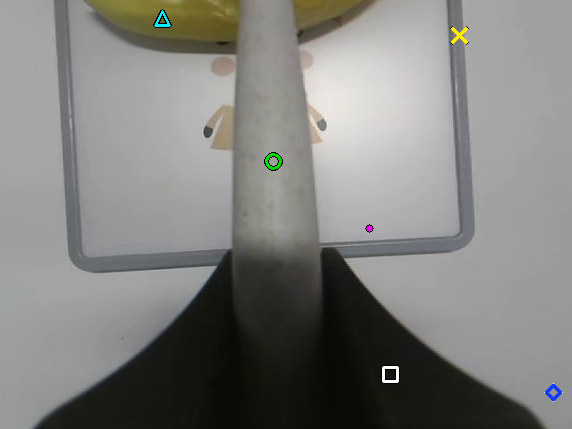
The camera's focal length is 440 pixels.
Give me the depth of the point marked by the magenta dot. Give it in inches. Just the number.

9.6

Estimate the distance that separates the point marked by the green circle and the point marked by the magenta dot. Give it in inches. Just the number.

6.2

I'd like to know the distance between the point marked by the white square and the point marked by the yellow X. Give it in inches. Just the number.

8.8

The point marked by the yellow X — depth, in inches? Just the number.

9.5

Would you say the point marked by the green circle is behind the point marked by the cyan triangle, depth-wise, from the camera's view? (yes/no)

No

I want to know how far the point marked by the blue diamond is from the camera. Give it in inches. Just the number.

9.7

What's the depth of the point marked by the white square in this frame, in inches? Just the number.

2.6

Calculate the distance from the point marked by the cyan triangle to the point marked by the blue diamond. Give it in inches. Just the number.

11.5

